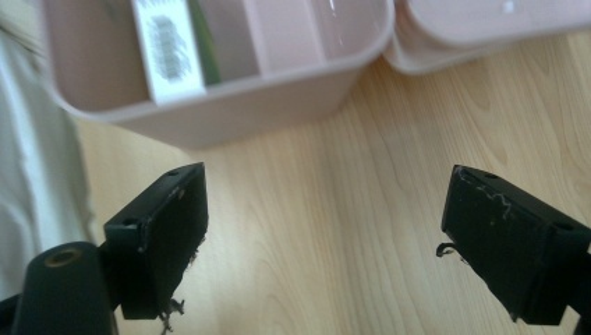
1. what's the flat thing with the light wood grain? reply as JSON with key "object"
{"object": "table surface"}
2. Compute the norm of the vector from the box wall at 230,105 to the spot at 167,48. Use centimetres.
Around 5.3 centimetres.
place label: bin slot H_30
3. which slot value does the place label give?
The place label gives H_30.
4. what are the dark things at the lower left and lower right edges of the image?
gripper fingers
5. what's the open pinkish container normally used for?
holding or storing small items
